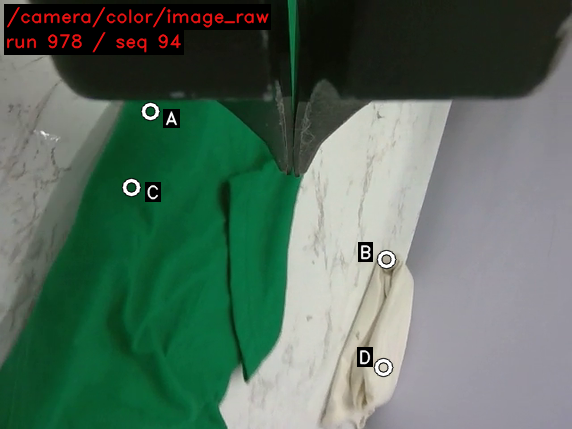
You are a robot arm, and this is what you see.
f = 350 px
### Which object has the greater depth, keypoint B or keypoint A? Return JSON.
{"estimate": "keypoint B"}

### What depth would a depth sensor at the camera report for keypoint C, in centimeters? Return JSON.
{"estimate_cm": 16.3}

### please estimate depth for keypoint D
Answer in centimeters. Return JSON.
{"estimate_cm": 48.5}

